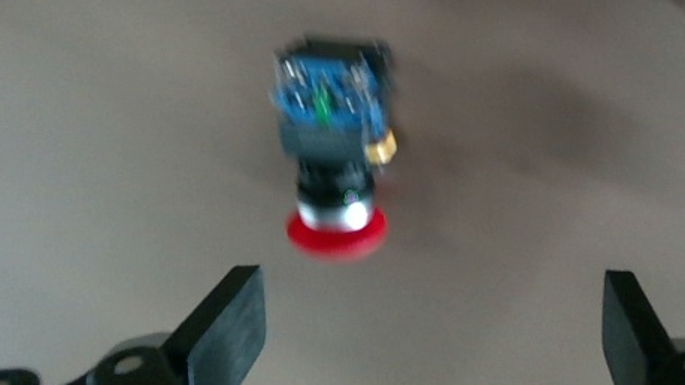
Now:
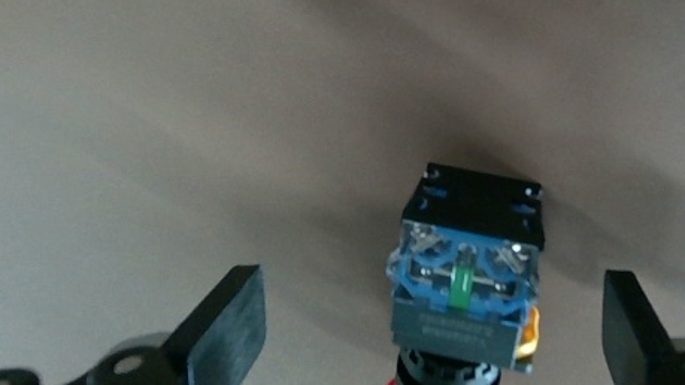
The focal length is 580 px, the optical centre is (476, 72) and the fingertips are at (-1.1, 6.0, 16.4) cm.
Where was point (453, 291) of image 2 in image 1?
[317, 111]
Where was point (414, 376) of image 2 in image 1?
[306, 184]
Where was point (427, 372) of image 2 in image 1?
[313, 179]
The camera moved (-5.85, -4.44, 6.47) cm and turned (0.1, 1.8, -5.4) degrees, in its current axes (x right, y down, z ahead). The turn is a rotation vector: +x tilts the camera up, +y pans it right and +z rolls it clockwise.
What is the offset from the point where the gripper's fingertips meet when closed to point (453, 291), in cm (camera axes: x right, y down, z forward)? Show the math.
In image 1: (317, 111)
Lens distortion: small
With the camera's turn undone = (317, 111) rotated by (-0.1, -1.8, 5.4) degrees = (294, 96)
Shift in y = 96 - 291 = -195 px
Pixels from centre = 96 - 72 = 24 px
Depth = (focal length * move down - pixels from centre * move ahead) / shift = (580 * (-4.44) - 24 * 6.47) / (-195) = (-2575.2 - 155.28) / (-195) = -2730.48 / (-195) = 14.0 cm
Right of the camera = (x - centre x) * depth / focal length = (453 - 476) * 14.0 / 580 = -0.6 cm
Down from the camera = (y - centre y) * depth / focal length = (291 - 72) * 14.0 / 580 = 5.3 cm
From the fingertips = (right, down, depth) - fingertips = (-0.6, 5.3, 14.0) - (-1.1, 6.0, 16.4) = (0.5, -0.7, -2.4) cm
Would the fingertips close on that exact spot? yes
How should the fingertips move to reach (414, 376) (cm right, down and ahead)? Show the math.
In image 1: (306, 184)
Lens distortion: small
With the camera's turn undone = (306, 184) rotated by (-0.1, -1.8, 5.4) degrees = (276, 169)
Shift in y = 169 - 376 = -207 px
Pixels from centre = 169 - 72 = 97 px
Depth = (focal length * move down - pixels from centre * move ahead) / shift = (580 * (-4.44) - 97 * 6.47) / (-207) = (-2575.2 - 627.59) / (-207) = -3202.79 / (-207) = 15.5 cm
Right of the camera = (x - centre x) * depth / focal length = (414 - 476) * 15.5 / 580 = -1.7 cm
Down from the camera = (y - centre y) * depth / focal length = (376 - 72) * 15.5 / 580 = 8.1 cm
From the fingertips = (right, down, depth) - fingertips = (-1.7, 8.1, 15.5) - (-1.1, 6.0, 16.4) = (-0.6, 2.1, -0.9) cm
Would the fingertips close on that exact spot? no
